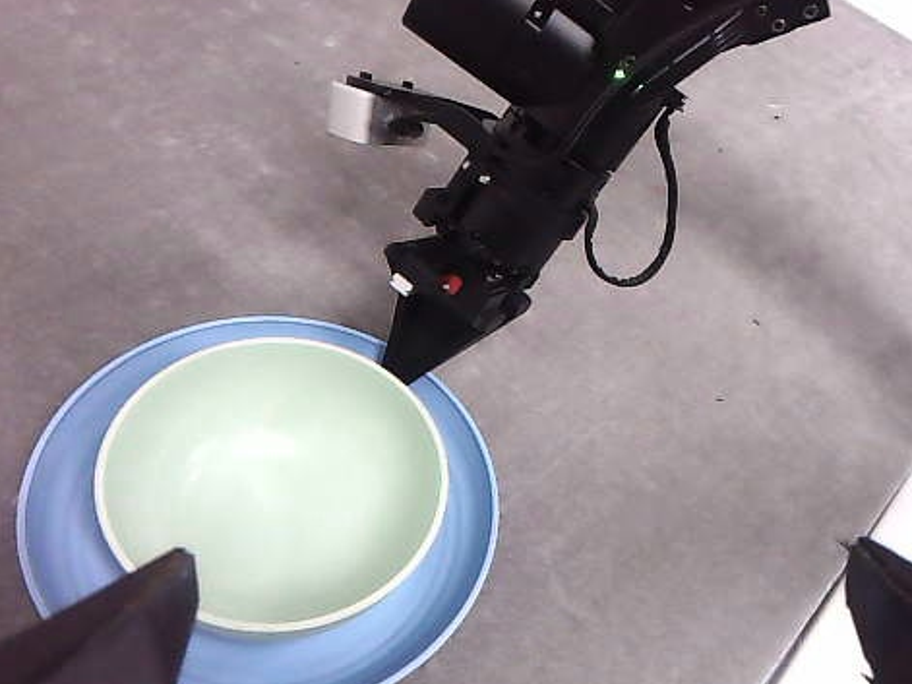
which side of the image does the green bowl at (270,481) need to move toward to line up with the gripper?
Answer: right
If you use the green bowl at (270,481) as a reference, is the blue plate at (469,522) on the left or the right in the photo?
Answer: right
